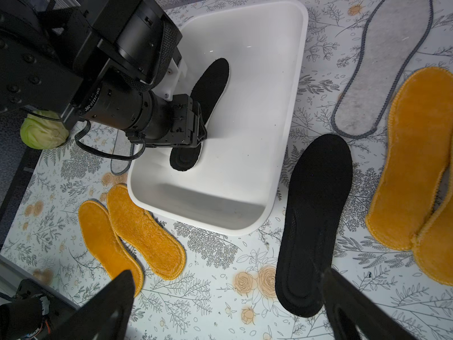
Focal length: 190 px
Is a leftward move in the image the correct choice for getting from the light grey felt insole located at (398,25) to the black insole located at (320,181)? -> yes
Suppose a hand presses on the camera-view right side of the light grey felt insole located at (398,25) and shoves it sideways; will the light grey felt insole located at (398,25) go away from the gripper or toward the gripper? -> toward the gripper
